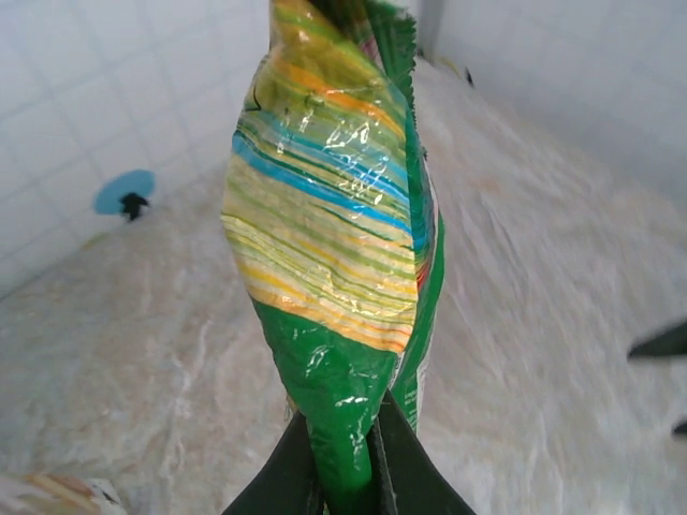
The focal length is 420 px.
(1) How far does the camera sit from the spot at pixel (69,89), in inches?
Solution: 17.6 in.
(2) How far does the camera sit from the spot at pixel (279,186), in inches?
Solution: 2.9 in.
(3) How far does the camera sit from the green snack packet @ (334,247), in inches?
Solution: 2.9 in.
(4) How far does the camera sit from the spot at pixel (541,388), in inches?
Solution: 18.6 in.
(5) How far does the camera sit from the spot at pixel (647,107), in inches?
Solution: 25.1 in.
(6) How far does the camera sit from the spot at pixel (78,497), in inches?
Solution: 12.8 in.
